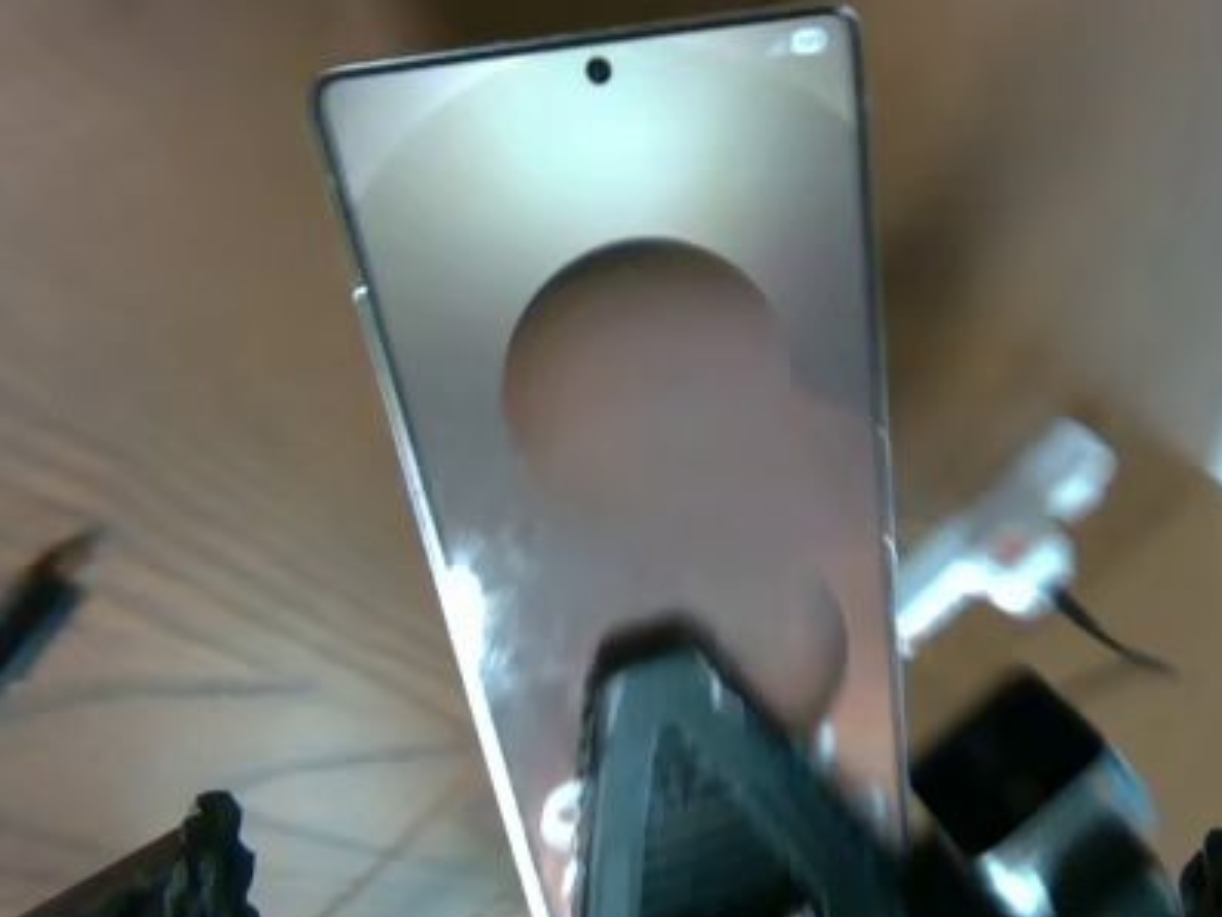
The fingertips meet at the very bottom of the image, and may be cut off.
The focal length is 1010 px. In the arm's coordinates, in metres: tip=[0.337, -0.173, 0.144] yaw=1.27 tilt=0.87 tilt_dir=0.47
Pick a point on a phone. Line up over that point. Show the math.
Phone: pixel (606, 186)
Spot straight below the gripper: (125, 88)
Gap right in the picture ≈ 0.042 m
Gap up in the picture ≈ 0.005 m, ignoring height (the point only appears below the landing spot because of the viewpoint)
Picture right, in the arm's axes = (cos(yaw), sin(yaw)) = (cos(1.27), sin(1.27)) = (0.296, 0.955)
Picture up, in the arm's axes = (-sin(yaw), cos(yaw)) = (-0.955, 0.296)
Move = gap right * picture right + gap up * picture up = 0.042 * (0.296, 0.955) + 0.005 * (-0.955, 0.296) = (0.008, 0.042) m
New position = tip + move = (0.337, -0.173) + (0.008, 0.042) = (0.345, -0.131) m
Length of the move = sqrt(0.008^2 + 0.042^2) = 0.043 m
Lined up to begin with (within 0.02 m)? 0.043 >= 0.02, so no
